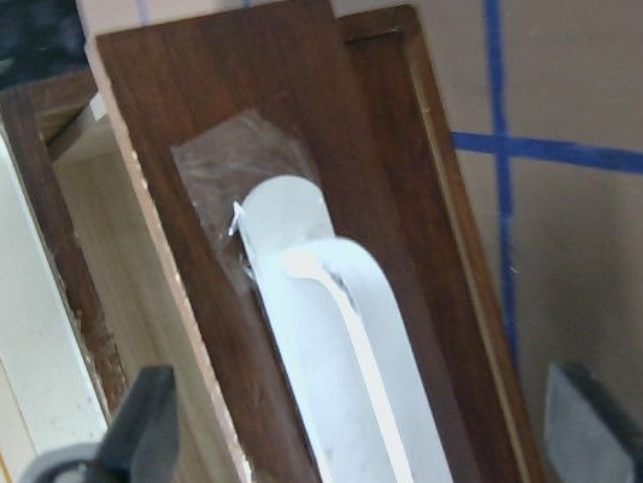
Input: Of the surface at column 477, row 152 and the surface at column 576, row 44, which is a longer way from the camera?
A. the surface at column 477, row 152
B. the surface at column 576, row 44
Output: A
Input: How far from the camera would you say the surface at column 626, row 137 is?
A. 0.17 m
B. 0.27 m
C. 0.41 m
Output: B
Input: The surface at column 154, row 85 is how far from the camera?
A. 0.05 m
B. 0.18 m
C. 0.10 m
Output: B
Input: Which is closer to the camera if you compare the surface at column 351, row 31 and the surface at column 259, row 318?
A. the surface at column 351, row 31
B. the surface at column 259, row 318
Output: B
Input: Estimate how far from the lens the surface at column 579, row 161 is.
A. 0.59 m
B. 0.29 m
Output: B
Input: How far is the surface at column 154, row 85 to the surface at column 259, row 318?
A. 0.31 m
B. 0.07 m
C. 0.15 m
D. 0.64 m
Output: B
